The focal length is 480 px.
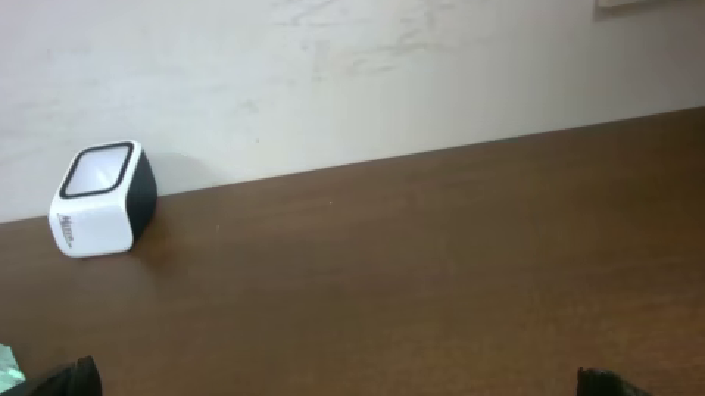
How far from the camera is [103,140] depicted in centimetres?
59.4

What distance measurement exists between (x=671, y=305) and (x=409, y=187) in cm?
27.6

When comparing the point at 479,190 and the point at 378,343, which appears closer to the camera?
the point at 378,343

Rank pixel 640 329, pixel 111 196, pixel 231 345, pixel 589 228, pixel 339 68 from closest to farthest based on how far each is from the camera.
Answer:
pixel 640 329
pixel 231 345
pixel 589 228
pixel 111 196
pixel 339 68

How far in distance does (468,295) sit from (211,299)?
21.8cm

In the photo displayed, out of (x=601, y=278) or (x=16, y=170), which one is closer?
(x=601, y=278)

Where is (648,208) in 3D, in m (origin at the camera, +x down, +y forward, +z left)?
(0.010, 0.445, -0.267)

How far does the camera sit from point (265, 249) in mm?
473

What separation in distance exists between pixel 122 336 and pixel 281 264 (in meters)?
0.149

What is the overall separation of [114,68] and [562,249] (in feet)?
1.709

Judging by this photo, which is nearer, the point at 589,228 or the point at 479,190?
the point at 589,228

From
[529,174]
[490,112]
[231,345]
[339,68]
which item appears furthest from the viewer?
[490,112]

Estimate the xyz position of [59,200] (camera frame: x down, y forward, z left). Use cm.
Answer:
(0.3, 49.7, 31.7)

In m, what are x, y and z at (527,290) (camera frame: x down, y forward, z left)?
(0.071, 0.368, -0.132)

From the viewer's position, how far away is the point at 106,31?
0.536 meters

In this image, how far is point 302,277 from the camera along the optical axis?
0.422 meters

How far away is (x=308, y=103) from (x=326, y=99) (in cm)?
2.2

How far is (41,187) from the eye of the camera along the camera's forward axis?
2.025 ft

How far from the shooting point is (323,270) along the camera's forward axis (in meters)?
0.428

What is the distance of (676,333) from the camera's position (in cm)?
31.2

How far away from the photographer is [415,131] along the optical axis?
24.44 inches

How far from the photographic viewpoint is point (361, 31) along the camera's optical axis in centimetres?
55.9

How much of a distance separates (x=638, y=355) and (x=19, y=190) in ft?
2.330
